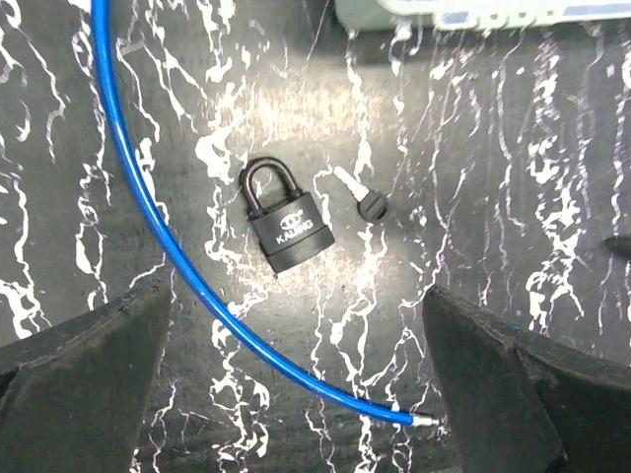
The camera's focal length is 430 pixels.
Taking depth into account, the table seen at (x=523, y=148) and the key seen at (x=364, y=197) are 16.7 centimetres apart.
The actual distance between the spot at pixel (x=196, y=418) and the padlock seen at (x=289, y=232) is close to 19.3 centimetres.
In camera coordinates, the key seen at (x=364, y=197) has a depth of 37.3 centimetres.
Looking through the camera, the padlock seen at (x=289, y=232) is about 33.9 centimetres away.
